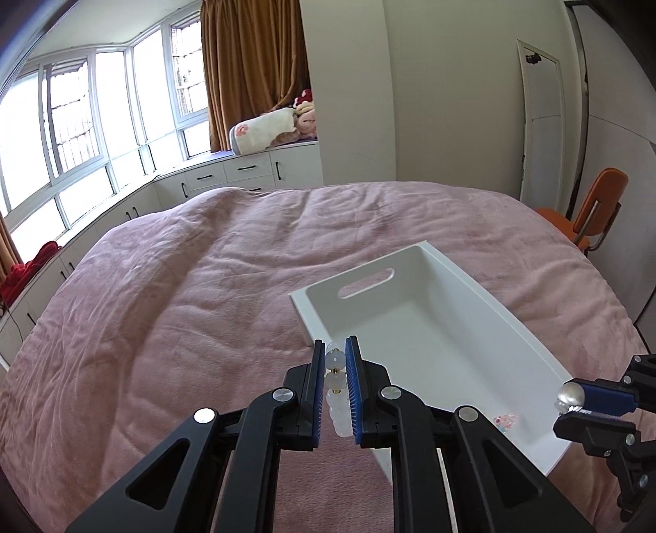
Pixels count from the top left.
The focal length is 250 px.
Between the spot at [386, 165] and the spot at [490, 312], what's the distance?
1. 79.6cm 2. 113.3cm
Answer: 2. 113.3cm
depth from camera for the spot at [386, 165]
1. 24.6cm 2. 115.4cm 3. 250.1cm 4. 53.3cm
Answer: 2. 115.4cm
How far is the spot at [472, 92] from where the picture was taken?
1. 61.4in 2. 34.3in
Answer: 2. 34.3in
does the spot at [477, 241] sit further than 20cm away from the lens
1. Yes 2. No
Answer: 1. Yes
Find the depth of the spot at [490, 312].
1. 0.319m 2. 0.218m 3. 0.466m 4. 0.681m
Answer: 2. 0.218m
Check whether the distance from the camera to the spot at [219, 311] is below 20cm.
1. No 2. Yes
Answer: 1. No
